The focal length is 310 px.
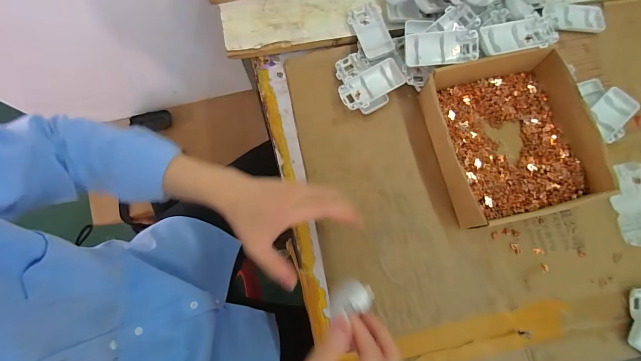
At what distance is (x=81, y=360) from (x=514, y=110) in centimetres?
59.6

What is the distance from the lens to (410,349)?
1.285ft

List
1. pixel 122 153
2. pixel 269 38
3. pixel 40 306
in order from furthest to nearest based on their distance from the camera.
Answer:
pixel 269 38 → pixel 122 153 → pixel 40 306

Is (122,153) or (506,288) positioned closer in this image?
(122,153)

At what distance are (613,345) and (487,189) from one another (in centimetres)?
23.8

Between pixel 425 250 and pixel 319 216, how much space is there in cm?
18.4

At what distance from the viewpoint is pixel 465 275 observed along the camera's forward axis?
40.4 centimetres

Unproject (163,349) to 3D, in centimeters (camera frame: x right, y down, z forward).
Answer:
(-21.4, 22.9, 42.3)

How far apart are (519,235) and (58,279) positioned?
0.537 m

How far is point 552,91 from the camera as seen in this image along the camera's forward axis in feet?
1.411

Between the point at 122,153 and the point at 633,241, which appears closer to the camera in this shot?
the point at 122,153

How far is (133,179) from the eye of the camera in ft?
1.232

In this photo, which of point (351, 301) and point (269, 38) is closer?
point (351, 301)

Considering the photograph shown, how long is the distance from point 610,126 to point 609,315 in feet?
0.821

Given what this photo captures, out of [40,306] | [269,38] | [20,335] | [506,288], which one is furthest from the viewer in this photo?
[269,38]

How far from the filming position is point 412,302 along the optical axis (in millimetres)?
398

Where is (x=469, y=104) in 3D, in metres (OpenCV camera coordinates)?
(0.216, -0.110, 0.450)

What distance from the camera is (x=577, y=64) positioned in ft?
1.581

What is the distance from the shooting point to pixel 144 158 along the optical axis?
37.0 centimetres

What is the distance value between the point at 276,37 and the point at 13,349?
0.456 metres

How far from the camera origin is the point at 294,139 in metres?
0.471

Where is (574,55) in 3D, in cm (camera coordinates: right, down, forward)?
(39.6, -19.5, 48.4)

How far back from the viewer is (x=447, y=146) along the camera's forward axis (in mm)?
390
